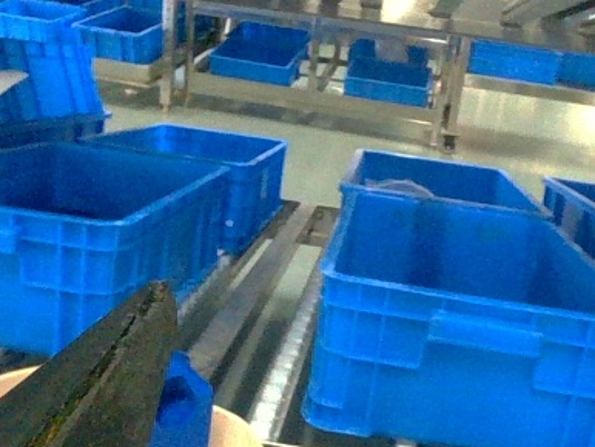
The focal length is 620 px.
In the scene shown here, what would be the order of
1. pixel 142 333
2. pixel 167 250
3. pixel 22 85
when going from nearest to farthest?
pixel 142 333, pixel 167 250, pixel 22 85

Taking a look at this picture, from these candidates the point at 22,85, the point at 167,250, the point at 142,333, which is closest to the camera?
the point at 142,333

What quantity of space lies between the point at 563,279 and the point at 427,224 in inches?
9.18

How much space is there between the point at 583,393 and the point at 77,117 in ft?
3.884

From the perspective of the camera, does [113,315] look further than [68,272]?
No

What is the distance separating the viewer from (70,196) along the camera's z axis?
1.108 meters

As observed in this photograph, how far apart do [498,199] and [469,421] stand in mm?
792

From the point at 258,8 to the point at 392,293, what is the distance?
92.8cm

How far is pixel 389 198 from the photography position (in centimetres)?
98.4

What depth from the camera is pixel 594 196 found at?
1.349 meters

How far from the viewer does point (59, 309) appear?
0.680 meters

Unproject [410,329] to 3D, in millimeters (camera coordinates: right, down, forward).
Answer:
(106, 99, 580)

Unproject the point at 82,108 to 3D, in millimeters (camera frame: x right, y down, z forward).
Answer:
(-488, -264, 1435)

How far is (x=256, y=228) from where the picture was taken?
125.4cm

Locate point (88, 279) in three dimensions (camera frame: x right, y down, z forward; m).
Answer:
(-0.219, 0.058, 0.677)

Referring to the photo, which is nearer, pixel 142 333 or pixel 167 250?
pixel 142 333

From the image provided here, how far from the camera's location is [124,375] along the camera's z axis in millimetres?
84

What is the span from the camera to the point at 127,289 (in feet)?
2.336

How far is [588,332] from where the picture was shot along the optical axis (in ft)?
1.817

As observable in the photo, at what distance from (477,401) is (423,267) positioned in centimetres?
42.8

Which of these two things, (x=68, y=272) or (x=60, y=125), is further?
(x=60, y=125)

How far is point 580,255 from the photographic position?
76.9 cm

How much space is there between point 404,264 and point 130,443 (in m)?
0.943
